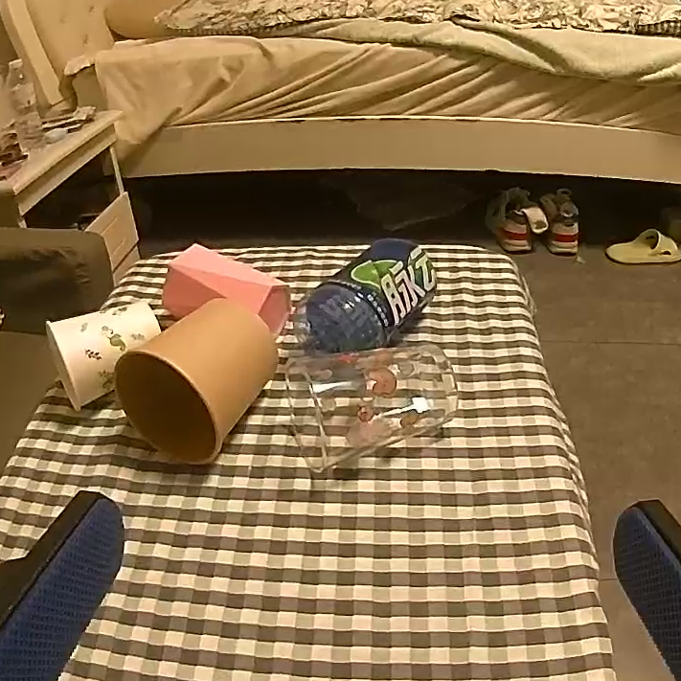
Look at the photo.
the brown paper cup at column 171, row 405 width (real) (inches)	2.9
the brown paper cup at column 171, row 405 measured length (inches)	4.5
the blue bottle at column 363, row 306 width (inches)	2.6
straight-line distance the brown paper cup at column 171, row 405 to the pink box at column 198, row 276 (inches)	4.8
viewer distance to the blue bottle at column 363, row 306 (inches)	16.5
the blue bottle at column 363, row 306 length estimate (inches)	4.8
